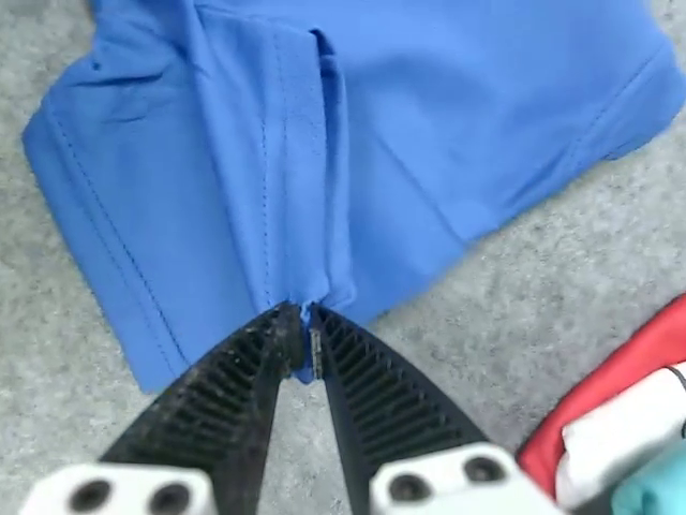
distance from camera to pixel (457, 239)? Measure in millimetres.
186 mm
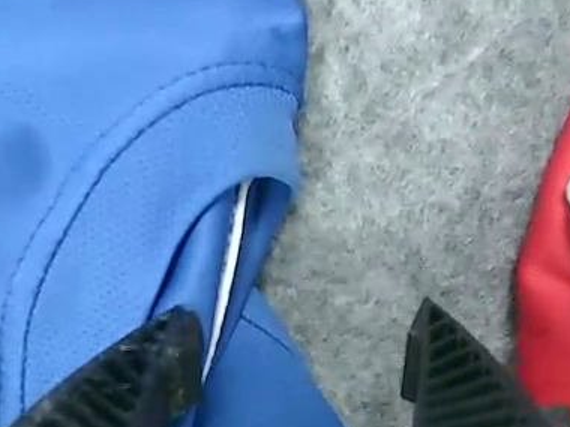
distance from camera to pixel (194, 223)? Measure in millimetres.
136 mm
